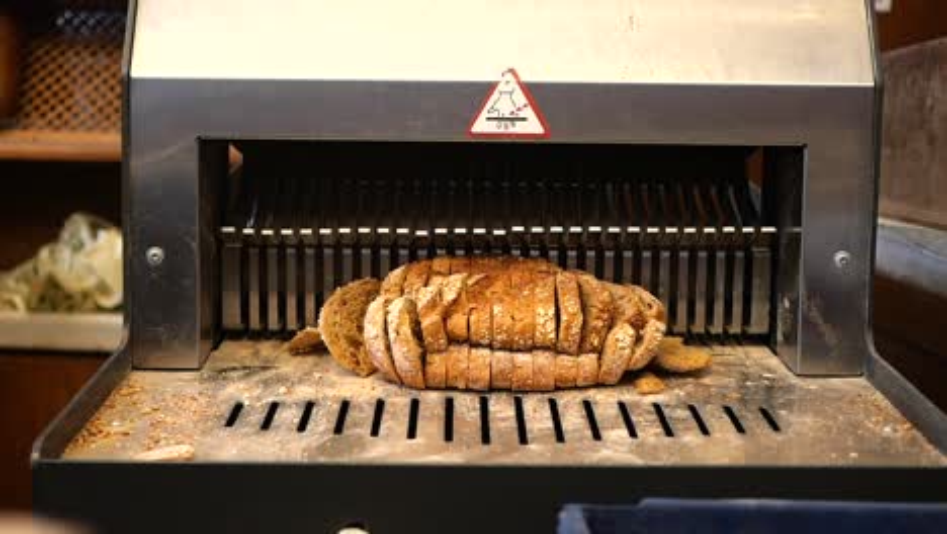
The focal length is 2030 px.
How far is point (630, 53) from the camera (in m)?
1.575
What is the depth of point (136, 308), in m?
1.586
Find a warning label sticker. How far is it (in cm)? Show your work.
Location: (508, 112)
Edge pixels: (474, 118), (537, 108)
Span in pixels = sqrt((537 - 474)^2 + (118 - 108)^2) = 64 px
Real span: about 4.9 cm
Distance from the camera = focal length * real span / span in pixels = 2030 * 4.9 / 64 = 155.4 cm
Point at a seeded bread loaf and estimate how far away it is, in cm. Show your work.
Location: (494, 326)
Edge pixels: (320, 322), (705, 363)
Span in pixels = sqrt((705 - 320)^2 + (363 - 322)^2) = 387 px
Real span: about 29.2 cm
Distance from the camera = focal length * real span / span in pixels = 2030 * 29.2 / 387 = 153.2 cm
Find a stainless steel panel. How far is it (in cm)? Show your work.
Location: (411, 122)
Edge pixels: (132, 183), (873, 176)
Span in pixels = sqrt((873 - 132)^2 + (183 - 176)^2) = 741 px
Real span: about 57.4 cm
Distance from the camera = focal length * real span / span in pixels = 2030 * 57.4 / 741 = 157.2 cm
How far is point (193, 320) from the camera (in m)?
1.586
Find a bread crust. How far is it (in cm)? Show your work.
Location: (349, 324)
Edge pixels: (347, 367), (353, 282)
Span in pixels = sqrt((353 - 347)^2 + (367 - 282)^2) = 85 px
Real span: about 6.7 cm
Distance from the camera = focal length * real span / span in pixels = 2030 * 6.7 / 85 = 160.0 cm
